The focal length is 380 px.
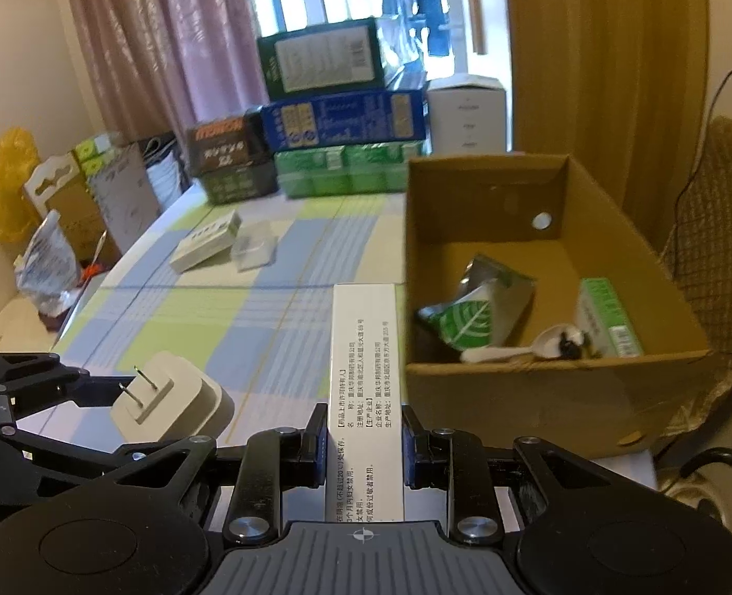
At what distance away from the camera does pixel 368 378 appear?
0.417ft

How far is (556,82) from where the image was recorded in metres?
0.644

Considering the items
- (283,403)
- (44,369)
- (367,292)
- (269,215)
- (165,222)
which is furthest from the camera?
(165,222)

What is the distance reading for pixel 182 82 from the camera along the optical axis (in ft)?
4.702

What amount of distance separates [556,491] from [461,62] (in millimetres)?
1708

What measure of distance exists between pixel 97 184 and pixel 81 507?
142.7cm

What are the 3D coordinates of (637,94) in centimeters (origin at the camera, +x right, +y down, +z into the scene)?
(58.5, -45.1, 60.8)

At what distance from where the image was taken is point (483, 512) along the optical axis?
0.059 meters

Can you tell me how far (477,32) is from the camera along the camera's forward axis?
2.869 ft

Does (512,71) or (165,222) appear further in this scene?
(165,222)

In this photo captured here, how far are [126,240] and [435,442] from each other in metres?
1.493

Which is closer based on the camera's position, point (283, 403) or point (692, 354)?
point (692, 354)

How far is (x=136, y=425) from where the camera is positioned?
0.176m

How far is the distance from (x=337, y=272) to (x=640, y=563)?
0.494 meters

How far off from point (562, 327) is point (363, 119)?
0.445 metres

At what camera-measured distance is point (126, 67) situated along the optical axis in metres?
1.418

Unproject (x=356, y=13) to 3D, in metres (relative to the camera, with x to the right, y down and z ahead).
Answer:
(-0.048, -1.494, 1.655)

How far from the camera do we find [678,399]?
206 millimetres

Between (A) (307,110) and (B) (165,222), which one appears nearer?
(A) (307,110)

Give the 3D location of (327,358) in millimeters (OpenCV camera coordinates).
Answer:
(-40, 63, 403)

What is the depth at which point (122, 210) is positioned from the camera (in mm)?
1231

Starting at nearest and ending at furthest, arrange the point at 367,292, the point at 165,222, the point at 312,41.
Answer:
the point at 367,292
the point at 312,41
the point at 165,222

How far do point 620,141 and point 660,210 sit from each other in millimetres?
234
